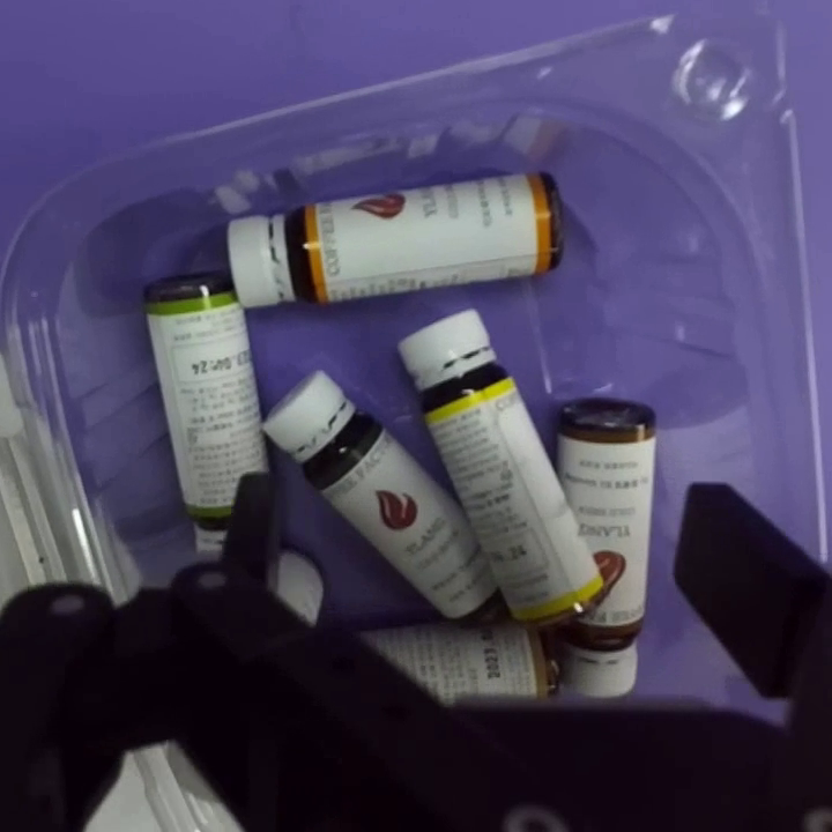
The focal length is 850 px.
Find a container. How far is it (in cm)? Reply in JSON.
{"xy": [795, 297], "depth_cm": 22.1}
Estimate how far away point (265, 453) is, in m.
0.227
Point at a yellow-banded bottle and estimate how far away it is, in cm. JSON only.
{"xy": [514, 497], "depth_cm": 20.9}
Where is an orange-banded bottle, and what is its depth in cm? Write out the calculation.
Pixel: (432, 236)
Edges: (230, 269), (559, 218)
Apparent size = sqrt((559 - 230)^2 + (269 - 218)^2) = 333 px
Physical size: about 7.7 cm
Depth = focal length * physical size / apparent size = 850 * 7.7 / 333 = 19.7 cm
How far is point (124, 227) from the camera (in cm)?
22.2
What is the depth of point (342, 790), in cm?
8.3
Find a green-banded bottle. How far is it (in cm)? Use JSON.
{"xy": [207, 392], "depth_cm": 21.0}
